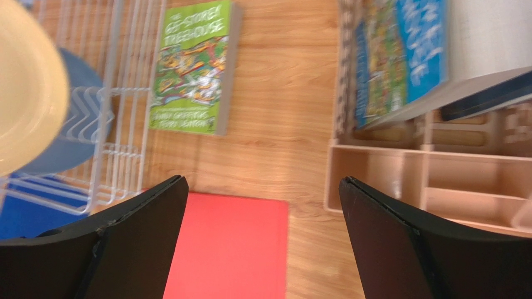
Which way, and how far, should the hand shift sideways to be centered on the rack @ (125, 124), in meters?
Estimate: 0.248 m left.
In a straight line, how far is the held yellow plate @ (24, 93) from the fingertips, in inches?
The fingertips are 10.5 in from the held yellow plate @ (24, 93).
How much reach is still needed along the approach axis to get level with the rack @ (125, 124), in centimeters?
Around 25.7 cm forward.
